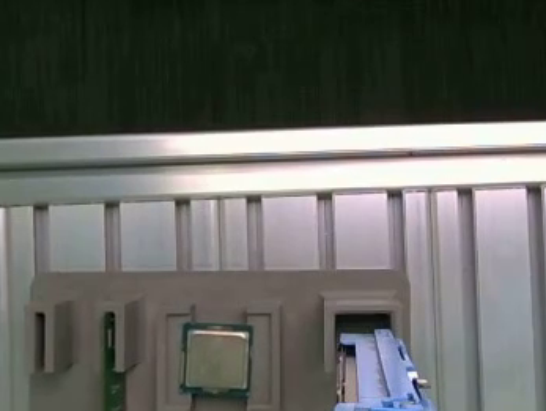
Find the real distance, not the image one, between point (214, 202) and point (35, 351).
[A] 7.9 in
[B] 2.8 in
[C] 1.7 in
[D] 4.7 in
D
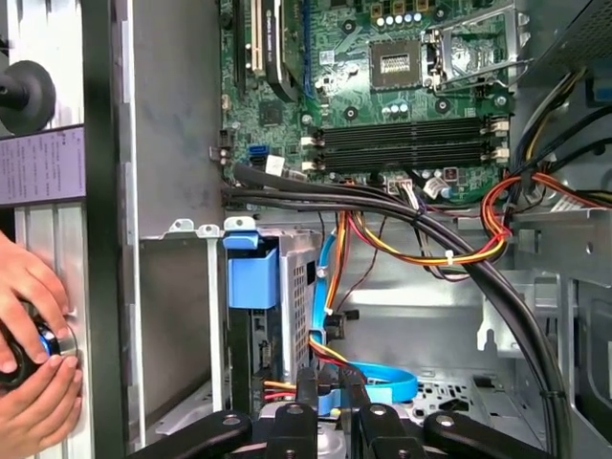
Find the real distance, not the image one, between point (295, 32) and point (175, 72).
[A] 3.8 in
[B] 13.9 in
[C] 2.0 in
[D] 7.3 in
A
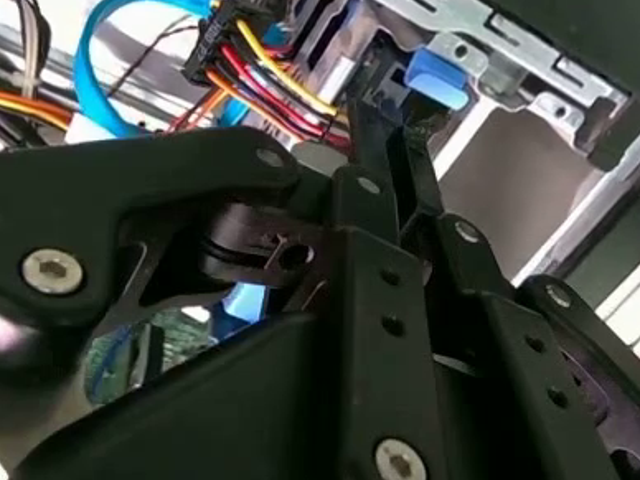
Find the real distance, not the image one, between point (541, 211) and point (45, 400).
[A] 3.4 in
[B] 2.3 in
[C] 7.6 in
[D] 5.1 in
C
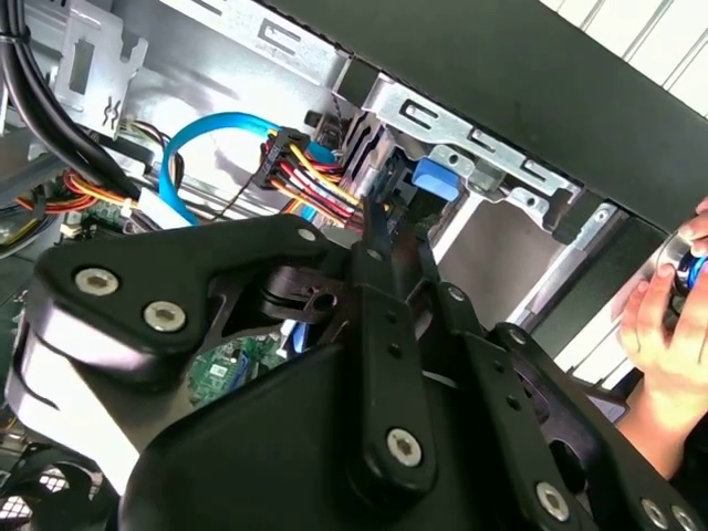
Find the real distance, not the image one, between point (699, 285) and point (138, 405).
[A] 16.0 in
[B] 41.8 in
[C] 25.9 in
A
